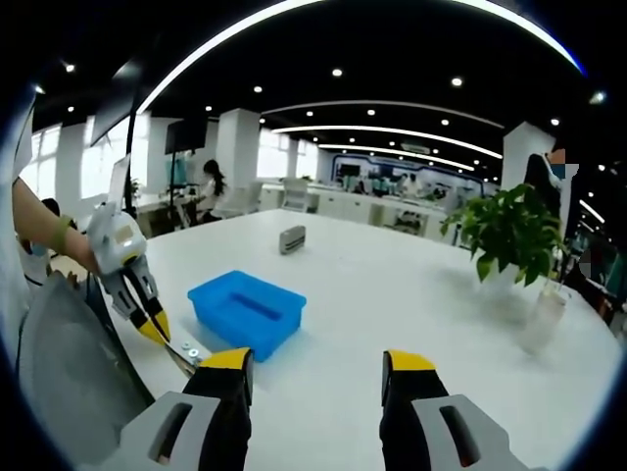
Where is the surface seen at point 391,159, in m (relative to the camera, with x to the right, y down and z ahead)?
(2.037, -2.502, 4.895)

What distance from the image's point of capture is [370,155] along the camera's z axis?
16.757ft

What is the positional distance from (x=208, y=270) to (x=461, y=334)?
59.7cm

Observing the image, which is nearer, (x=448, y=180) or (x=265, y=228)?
(x=265, y=228)

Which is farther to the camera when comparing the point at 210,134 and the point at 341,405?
the point at 210,134

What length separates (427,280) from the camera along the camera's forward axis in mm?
532

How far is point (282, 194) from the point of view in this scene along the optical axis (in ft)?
10.881

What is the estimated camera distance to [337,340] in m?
0.305

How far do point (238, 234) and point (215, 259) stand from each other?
262 mm

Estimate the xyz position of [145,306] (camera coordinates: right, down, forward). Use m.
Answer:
(-0.238, 0.075, 0.209)

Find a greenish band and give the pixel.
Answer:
(63, 235)

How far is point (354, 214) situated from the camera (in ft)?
9.114

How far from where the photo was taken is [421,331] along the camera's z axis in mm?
328

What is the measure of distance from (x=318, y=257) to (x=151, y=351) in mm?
508

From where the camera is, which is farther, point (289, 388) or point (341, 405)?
point (289, 388)

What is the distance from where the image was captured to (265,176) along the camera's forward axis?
5363 mm

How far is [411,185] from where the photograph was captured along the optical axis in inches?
179.83

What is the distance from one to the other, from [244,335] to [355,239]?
67.4 cm
